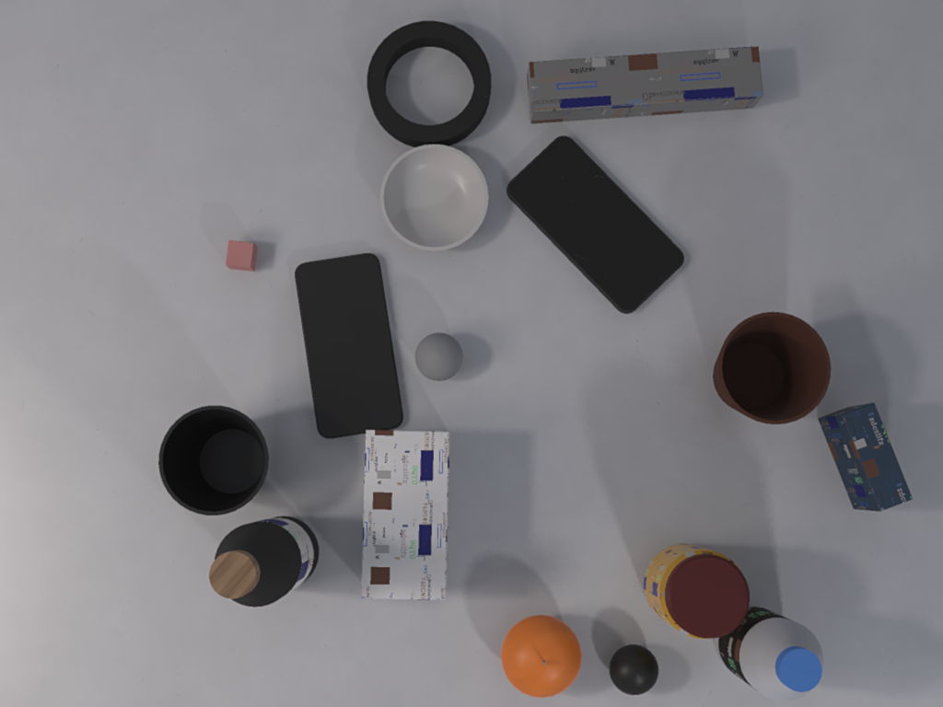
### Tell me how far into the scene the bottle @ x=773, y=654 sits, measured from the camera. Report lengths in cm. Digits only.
89.7

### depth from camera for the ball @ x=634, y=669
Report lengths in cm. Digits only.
98.5

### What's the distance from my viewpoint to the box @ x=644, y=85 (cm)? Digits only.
103.3

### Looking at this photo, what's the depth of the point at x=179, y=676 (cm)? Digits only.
101.9

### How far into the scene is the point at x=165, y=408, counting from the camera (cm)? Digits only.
104.0

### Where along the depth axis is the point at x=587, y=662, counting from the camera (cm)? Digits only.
102.4

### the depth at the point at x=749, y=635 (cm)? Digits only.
92.9

